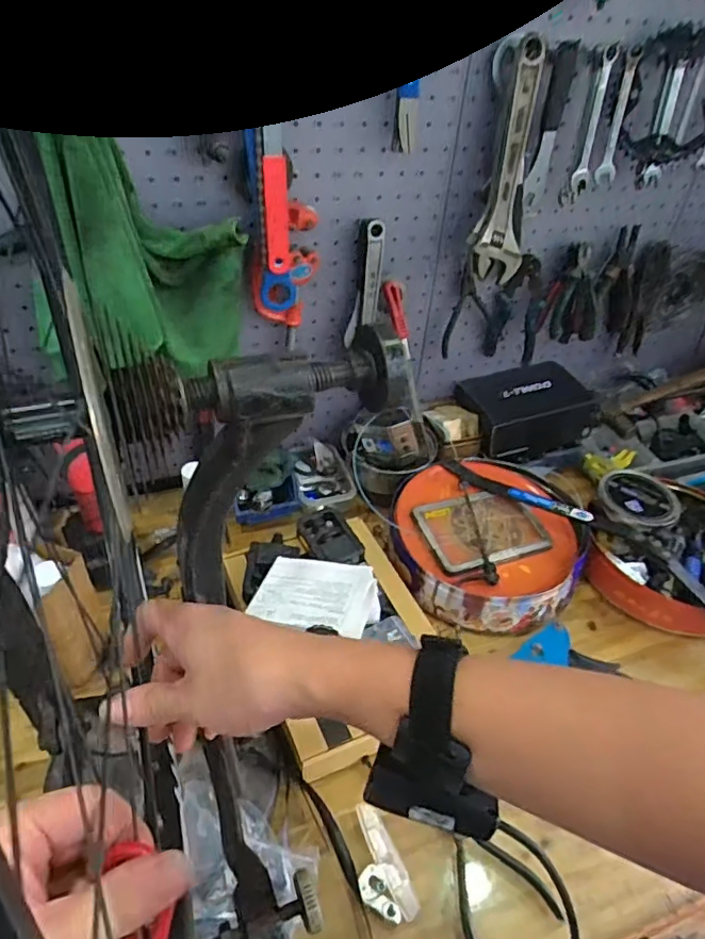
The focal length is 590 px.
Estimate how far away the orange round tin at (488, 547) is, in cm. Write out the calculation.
Edges: (391, 546), (586, 546)
Physical span across the line of sight ≈ 29.5 cm
Apparent span = 586 - 391 = 195 px
Distance = focal length * physical span / apparent span = 590 * 29.5 / 195 = 89.3 cm
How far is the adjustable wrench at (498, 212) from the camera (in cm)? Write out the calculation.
Edges: (527, 34), (495, 282)
Physical span across the line of sight ≈ 33.1 cm
Apparent span = sqrt((527 - 495)^2 + (282 - 34)^2) = 250 px
Distance = focal length * physical span / apparent span = 590 * 33.1 / 250 = 78.1 cm
